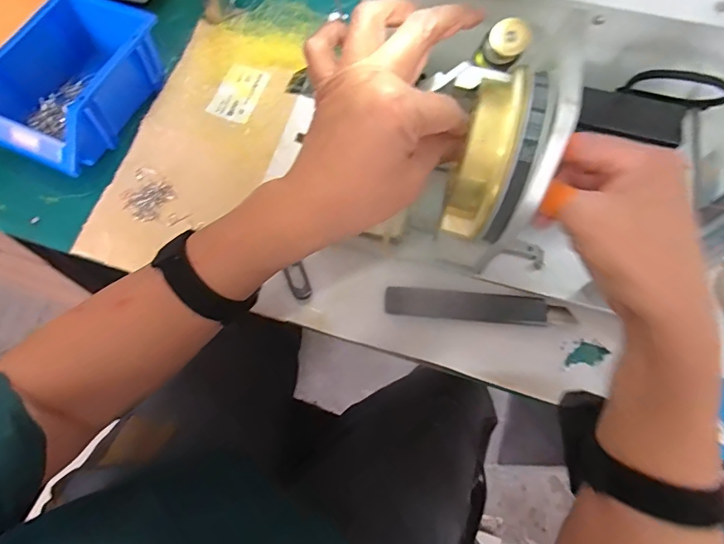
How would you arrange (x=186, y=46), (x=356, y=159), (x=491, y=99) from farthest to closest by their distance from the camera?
(x=186, y=46), (x=491, y=99), (x=356, y=159)

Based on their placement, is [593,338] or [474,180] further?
[593,338]

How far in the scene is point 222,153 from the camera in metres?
0.502

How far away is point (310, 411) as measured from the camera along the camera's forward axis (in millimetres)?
706

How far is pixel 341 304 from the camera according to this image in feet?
1.468

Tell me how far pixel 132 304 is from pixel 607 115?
1.340 feet

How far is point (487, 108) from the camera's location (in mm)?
295

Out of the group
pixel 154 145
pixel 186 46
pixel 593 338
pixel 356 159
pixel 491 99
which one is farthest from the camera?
pixel 186 46

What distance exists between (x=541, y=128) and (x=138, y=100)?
437 millimetres

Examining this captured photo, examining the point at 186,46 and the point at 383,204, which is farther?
the point at 186,46

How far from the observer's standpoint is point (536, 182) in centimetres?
29.4

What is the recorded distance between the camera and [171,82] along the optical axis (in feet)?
1.741

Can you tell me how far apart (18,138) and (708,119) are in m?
0.664

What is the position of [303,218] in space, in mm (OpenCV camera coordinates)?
(-36, -32, 281)

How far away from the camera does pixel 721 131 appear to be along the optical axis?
44.7 cm

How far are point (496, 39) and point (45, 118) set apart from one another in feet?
1.582

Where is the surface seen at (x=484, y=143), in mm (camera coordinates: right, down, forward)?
(74, -78, 289)

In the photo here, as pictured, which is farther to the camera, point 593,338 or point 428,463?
point 428,463

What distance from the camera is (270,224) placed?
28.2 cm

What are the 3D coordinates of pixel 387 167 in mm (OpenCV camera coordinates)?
(14, -61, 274)

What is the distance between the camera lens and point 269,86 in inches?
21.18

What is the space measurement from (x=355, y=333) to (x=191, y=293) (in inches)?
6.91

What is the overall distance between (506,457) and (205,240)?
3.262 ft
